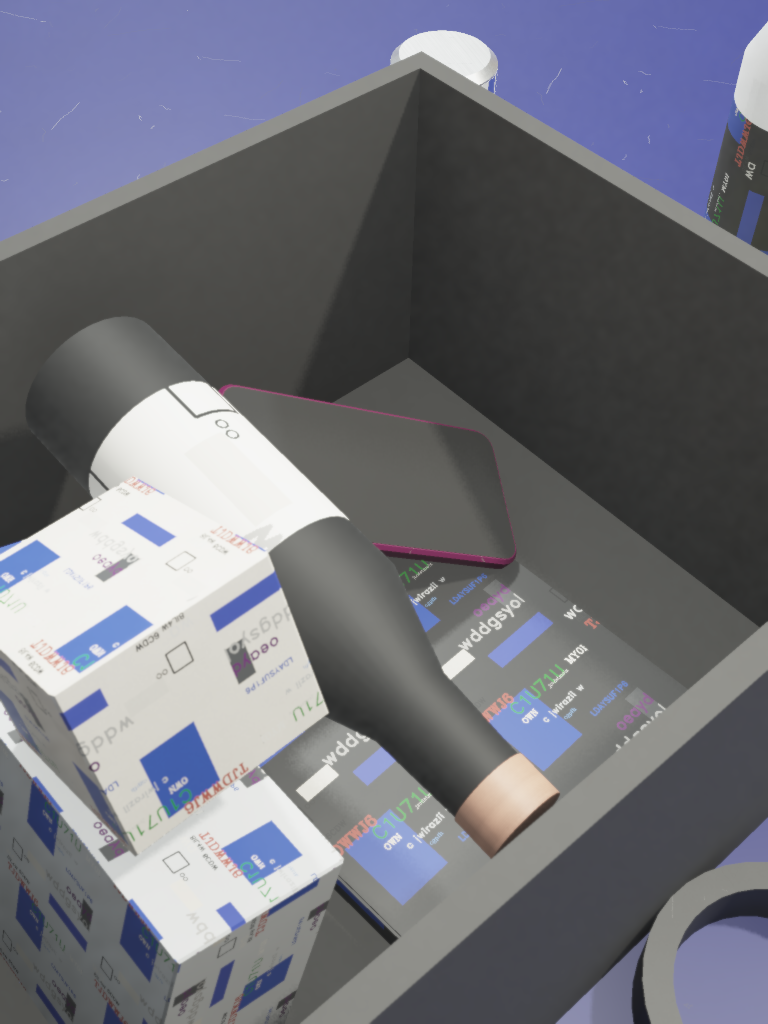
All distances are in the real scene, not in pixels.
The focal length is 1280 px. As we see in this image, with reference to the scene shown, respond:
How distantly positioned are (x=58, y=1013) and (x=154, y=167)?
0.530 m

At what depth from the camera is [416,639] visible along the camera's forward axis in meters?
0.416

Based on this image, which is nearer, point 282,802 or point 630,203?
point 282,802

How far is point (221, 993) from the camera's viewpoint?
1.248 feet

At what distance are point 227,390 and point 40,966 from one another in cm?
22.6

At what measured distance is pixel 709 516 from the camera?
0.551 m

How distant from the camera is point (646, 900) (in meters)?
0.431

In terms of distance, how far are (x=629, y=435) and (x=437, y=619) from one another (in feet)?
0.390

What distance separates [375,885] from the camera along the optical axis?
468 millimetres

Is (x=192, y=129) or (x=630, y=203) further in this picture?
(x=192, y=129)

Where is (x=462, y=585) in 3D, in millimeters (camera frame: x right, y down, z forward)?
(34, 32, 559)

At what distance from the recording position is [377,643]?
408 mm

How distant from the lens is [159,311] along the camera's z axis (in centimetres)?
52.8

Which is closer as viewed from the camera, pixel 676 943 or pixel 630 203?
pixel 676 943

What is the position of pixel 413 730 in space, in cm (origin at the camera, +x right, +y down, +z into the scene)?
(0.9, 6.9, 40.2)

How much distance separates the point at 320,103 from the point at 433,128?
0.058 m

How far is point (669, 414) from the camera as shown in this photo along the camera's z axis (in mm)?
538
